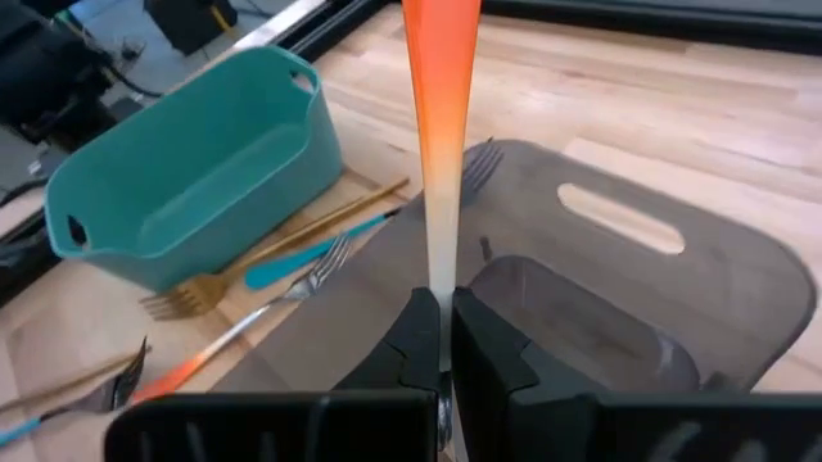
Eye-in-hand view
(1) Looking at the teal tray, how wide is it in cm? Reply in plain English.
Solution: Side to side, the width of the teal tray is about 18.5 cm.
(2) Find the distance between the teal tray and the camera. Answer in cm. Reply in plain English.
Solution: The depth of the teal tray is 37.9 cm.
